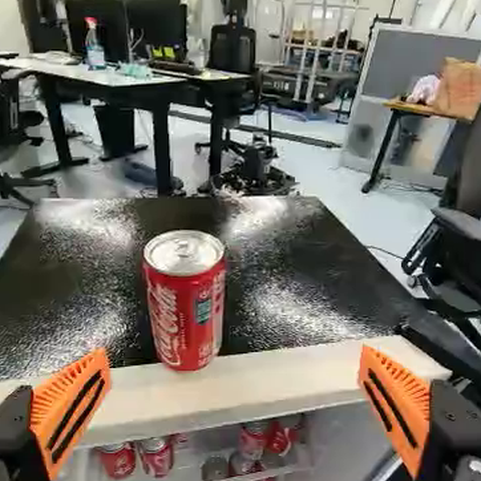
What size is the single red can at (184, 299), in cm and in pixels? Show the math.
Actual size ≈ 11.2 cm
Endpoints: (184, 230), (184, 371)
Size in the image = 371 − 230 = 141 px
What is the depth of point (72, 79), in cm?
153.2
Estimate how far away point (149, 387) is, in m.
0.248
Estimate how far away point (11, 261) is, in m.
0.355
